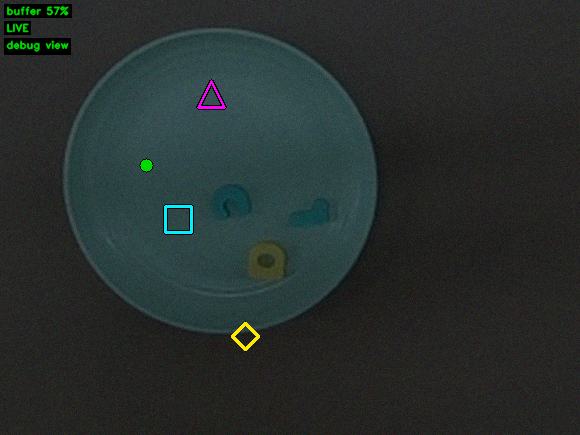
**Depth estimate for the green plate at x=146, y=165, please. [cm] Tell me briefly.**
Depth: 55.4 cm.

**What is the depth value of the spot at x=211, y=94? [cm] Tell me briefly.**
Roughly 54.0 cm.

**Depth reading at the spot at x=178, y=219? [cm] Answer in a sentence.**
The spot at x=178, y=219 sits about 56.3 cm away.

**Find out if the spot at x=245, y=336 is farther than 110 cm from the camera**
no

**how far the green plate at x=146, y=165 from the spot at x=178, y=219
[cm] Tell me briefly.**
Just about 4.2 cm.

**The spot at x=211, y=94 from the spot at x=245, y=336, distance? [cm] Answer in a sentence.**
My estimate is 16.9 cm.

